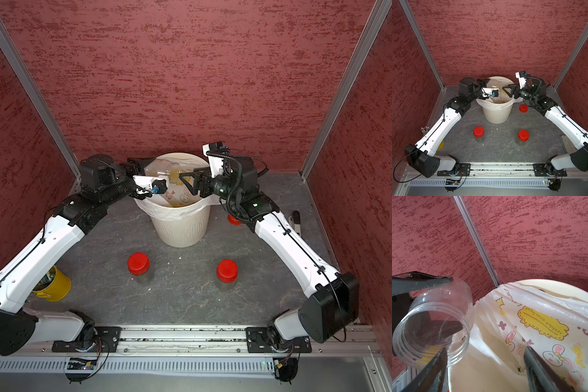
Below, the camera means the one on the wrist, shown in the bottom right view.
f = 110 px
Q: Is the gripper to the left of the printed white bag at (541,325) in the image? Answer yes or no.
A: yes
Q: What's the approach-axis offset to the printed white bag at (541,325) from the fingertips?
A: 13.7 centimeters
